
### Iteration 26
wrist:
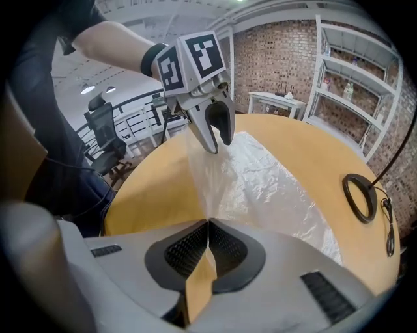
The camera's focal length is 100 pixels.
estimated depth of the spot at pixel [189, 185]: 17.4 cm.
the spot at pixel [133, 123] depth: 184.6 cm.
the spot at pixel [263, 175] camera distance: 17.4 cm.

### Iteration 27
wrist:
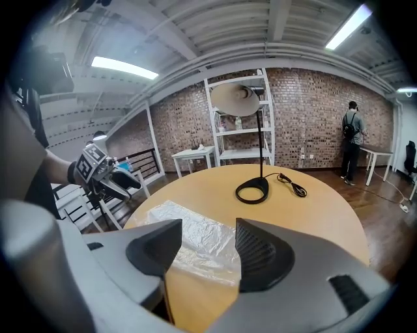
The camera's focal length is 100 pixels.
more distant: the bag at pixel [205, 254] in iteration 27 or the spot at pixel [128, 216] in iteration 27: The spot at pixel [128, 216] in iteration 27.
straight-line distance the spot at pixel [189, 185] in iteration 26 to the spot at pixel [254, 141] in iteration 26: 21.1 cm.
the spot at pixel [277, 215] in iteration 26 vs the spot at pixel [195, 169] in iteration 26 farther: The spot at pixel [195, 169] in iteration 26.
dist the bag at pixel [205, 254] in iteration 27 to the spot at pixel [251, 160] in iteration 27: 225.1 cm.
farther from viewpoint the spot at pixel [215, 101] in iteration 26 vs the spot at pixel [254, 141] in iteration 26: The spot at pixel [254, 141] in iteration 26.
